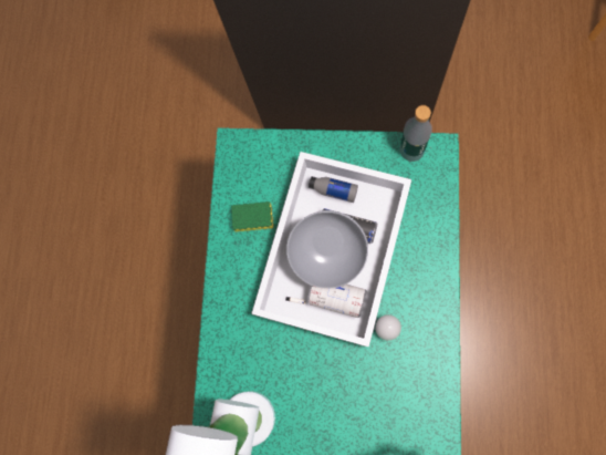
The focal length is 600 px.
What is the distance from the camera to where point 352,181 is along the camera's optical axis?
4.662 ft

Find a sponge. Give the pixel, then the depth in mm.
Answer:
[252,216], 1398 mm

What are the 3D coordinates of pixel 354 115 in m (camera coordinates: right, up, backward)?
(0.181, 0.393, -2.091)

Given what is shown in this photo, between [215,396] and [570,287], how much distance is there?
4.464ft

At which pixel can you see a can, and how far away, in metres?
[338,299], 1.302 metres

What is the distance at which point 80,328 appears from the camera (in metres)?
2.19

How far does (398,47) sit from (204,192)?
3.202 feet

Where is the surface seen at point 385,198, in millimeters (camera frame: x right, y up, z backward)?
(195, 68, -1406)

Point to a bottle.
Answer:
[334,188]

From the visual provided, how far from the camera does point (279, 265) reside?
1.40 metres

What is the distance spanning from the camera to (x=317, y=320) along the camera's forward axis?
1.36 meters

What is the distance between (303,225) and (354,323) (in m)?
0.26

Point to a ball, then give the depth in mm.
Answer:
[388,328], 1292 mm

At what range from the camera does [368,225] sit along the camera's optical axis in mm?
1344

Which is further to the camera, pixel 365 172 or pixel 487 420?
pixel 487 420

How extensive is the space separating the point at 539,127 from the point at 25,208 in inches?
76.98

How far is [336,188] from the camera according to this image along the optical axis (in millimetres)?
1375

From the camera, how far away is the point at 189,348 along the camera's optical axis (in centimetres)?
214.5

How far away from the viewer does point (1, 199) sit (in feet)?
7.60
